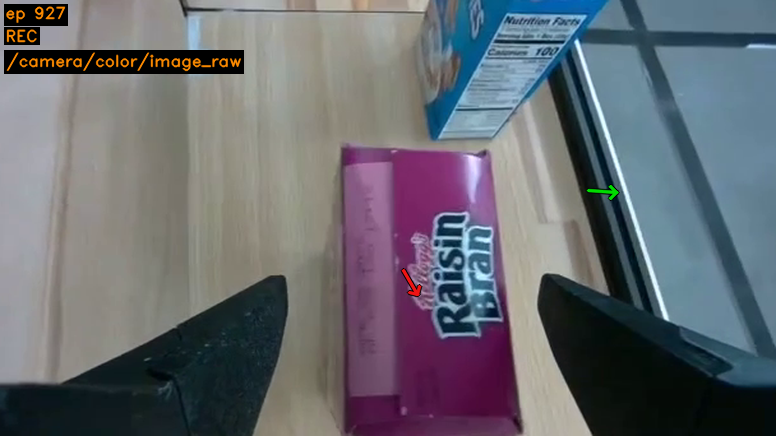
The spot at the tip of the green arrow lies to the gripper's right.
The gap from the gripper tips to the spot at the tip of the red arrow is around 14 millimeters.
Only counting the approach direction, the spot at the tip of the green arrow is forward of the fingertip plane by 195 millimeters.
